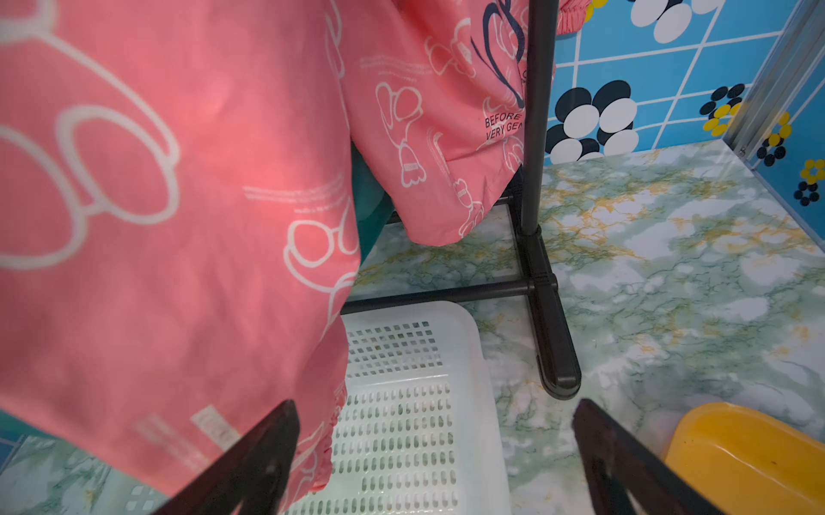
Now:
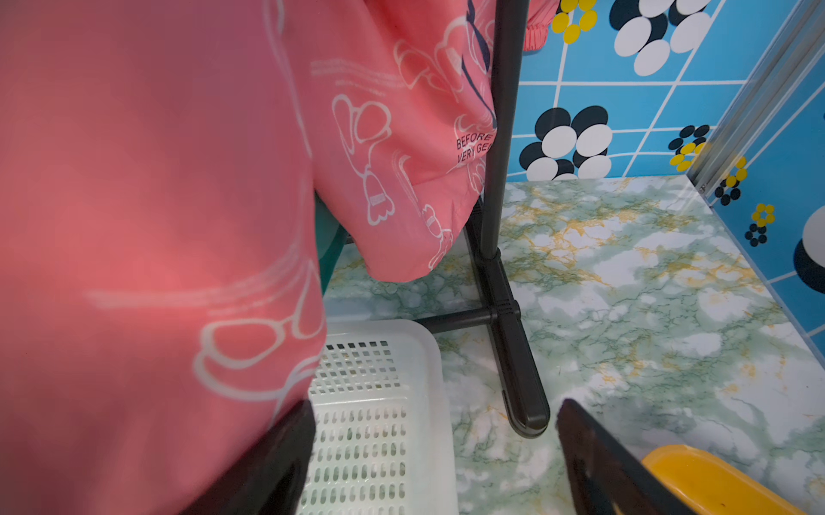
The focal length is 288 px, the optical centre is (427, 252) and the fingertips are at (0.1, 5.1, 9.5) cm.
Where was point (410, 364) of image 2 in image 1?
[452, 344]
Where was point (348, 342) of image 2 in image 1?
[393, 325]
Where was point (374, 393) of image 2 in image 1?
[419, 372]
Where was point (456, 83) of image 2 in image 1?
[469, 71]
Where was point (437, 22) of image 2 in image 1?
[448, 22]
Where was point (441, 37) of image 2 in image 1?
[453, 34]
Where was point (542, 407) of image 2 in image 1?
[573, 370]
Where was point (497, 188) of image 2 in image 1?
[535, 166]
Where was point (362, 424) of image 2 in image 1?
[410, 400]
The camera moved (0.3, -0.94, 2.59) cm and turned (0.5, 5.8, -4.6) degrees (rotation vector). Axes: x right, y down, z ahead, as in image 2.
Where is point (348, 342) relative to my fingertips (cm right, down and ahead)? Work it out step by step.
In image 1: (393, 325)
Lens distortion: small
Corrected for the turn = (393, 325) rotated by (-0.5, -5.8, 4.6) degrees = (357, 325)
Shift in y = 325 − 342 = -17 px
Pixels from centre = 325 − 252 = 73 px
Depth = (focal length × move down − pixels from centre × move ahead) / shift = (288 × (-0.94) − 73 × 2.59) / (-17) = (-270.72 − 189.07) / (-17) = -459.79 / (-17) = 27.0 cm
Right of the camera ≈ -7.5 cm
Down from the camera ≈ 8.0 cm
Offset = (right, down, depth) − fingertips = (-7.5, 8.0, 27.0) − (0.1, 5.1, 9.5) = (-7.6, 2.9, 17.5) cm
Would the fingertips close on that exact spot? no
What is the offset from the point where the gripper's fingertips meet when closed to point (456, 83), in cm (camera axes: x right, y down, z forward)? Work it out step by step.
In image 1: (469, 71)
Lens distortion: small
Corrected for the turn = (469, 71) rotated by (-0.5, -5.8, 4.6) degrees = (453, 79)
Shift in y = 79 − 83 = -4 px, too small to triangulate
Depth ≈ 17.3 cm
Right of the camera ≈ 1.7 cm
Down from the camera ≈ -9.5 cm
Offset = (right, down, depth) − fingertips = (1.7, -9.5, 17.3) − (0.1, 5.1, 9.5) = (1.6, -14.6, 7.8) cm
Would the fingertips close on that exact spot? no
